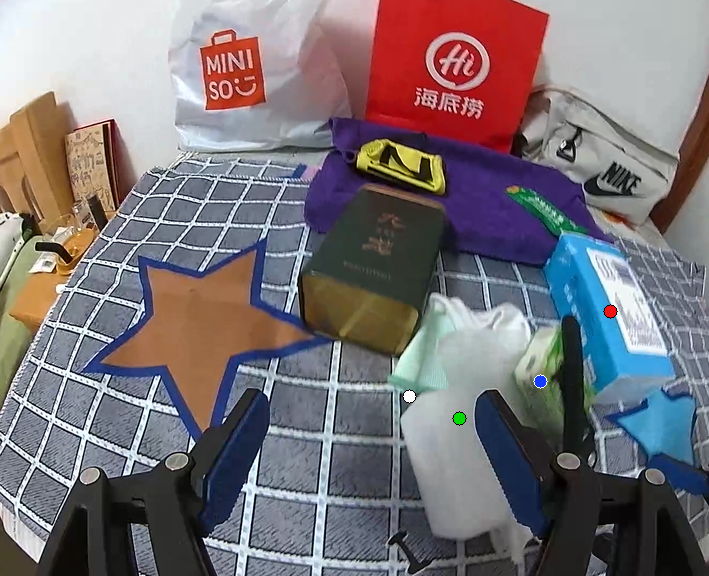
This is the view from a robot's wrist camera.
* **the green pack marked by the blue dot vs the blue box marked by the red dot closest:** The green pack.
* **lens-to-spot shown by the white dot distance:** 21 cm.
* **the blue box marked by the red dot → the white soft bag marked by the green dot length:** 17 cm.
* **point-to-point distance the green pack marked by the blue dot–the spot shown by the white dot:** 9 cm.
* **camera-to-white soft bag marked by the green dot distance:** 15 cm.
